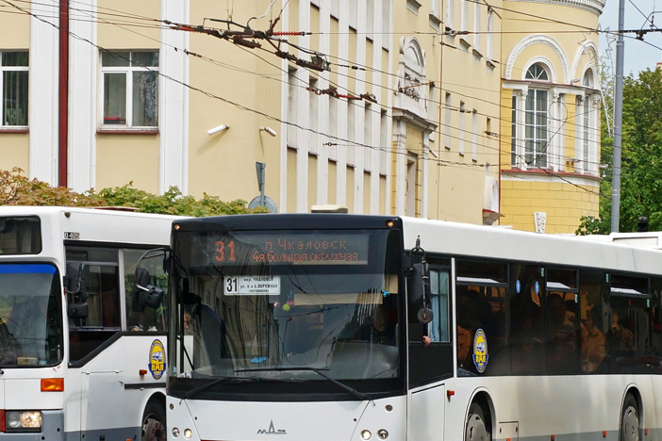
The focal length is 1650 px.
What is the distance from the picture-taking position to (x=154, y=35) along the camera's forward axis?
114 ft

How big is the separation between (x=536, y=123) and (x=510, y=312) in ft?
154

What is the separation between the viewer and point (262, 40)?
35.3 metres

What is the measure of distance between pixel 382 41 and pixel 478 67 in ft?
46.2

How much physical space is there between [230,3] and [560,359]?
17645 mm

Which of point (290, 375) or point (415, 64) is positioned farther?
point (415, 64)

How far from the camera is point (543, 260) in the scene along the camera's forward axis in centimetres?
1820

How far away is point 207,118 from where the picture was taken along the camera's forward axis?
34.6 m

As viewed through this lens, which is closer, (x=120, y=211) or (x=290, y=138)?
(x=120, y=211)

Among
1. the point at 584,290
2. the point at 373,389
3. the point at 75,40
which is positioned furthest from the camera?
the point at 75,40

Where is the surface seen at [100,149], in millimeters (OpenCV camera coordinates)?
(-4890, -1510, 34979)

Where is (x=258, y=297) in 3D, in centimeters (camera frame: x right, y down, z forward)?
(-67, 71, 1524)

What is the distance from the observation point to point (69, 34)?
35.1 m

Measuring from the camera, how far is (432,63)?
5082cm

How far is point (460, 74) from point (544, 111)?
971 centimetres

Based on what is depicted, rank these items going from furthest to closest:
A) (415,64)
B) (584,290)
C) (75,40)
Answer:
(415,64) → (75,40) → (584,290)

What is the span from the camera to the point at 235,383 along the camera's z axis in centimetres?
1514

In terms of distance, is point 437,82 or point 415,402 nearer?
point 415,402

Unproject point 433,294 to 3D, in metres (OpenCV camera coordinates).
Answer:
(0.98, 0.71, 15.87)

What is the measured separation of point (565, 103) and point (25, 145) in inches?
1290

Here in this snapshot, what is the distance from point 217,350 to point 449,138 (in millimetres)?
39628

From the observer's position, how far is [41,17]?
116 feet

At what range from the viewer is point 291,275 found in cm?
1520
